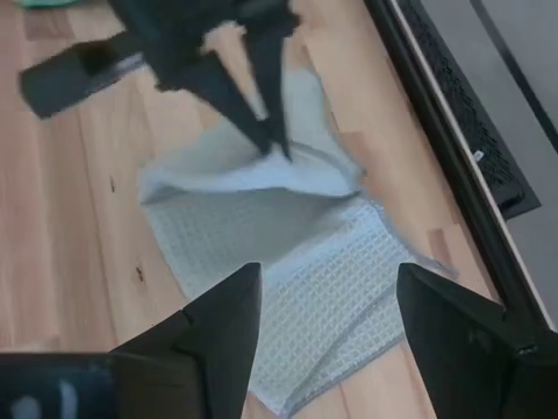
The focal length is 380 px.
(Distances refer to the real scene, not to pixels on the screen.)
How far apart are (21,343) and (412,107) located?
40.4 cm

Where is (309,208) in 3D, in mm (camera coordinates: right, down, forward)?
(28, 0, 337)

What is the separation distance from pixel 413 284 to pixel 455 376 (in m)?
0.02

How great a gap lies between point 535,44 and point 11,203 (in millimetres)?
2311

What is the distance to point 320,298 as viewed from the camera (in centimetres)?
31.0

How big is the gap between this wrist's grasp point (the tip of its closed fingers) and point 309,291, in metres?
0.21

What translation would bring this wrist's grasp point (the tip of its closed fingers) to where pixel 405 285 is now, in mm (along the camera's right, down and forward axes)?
(18, 1, -10)

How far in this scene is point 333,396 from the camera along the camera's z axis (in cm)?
28.4

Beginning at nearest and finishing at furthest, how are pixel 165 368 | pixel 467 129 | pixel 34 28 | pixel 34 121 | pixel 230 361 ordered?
1. pixel 165 368
2. pixel 230 361
3. pixel 34 121
4. pixel 34 28
5. pixel 467 129

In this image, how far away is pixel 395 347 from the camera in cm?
30.6

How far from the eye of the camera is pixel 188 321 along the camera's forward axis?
0.07m

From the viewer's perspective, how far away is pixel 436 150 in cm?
38.3

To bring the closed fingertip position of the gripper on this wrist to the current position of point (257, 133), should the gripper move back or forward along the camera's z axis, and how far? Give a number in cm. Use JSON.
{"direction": "forward", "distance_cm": 10.1}

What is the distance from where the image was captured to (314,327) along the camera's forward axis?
11.82 inches

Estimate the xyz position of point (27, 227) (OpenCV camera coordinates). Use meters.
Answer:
(-0.189, 0.014, 0.289)

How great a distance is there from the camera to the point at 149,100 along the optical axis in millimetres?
347

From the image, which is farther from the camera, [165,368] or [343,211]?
[343,211]

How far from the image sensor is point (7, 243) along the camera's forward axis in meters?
0.28

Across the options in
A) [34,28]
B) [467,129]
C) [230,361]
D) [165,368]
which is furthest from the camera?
[467,129]

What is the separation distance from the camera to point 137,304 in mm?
284

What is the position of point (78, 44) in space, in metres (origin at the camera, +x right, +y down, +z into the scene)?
(-0.089, -0.073, 0.170)

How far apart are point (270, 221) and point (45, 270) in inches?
6.80

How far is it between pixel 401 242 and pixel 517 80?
1.82 metres

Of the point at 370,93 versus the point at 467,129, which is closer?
the point at 370,93

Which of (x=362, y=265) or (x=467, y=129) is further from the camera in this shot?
(x=467, y=129)

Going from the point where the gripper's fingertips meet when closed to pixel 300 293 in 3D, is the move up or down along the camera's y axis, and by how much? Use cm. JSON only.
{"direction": "down", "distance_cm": 5.0}

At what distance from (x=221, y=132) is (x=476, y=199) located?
251 mm
